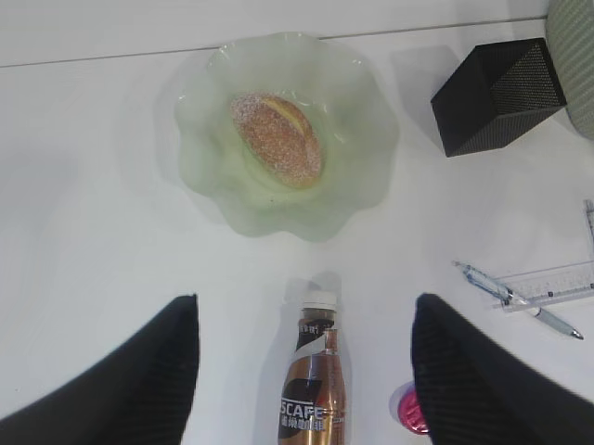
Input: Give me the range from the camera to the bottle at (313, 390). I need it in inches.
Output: It's about 15.3 in away.
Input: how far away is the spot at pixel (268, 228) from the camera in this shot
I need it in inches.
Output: Roughly 17.3 in from the viewpoint.
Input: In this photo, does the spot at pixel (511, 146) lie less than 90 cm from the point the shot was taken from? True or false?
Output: true
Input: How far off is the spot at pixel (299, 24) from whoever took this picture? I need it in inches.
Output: Close to 20.9 in.
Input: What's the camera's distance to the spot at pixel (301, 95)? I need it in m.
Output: About 0.498 m from the camera.
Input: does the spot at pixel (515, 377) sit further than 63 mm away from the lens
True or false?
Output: true
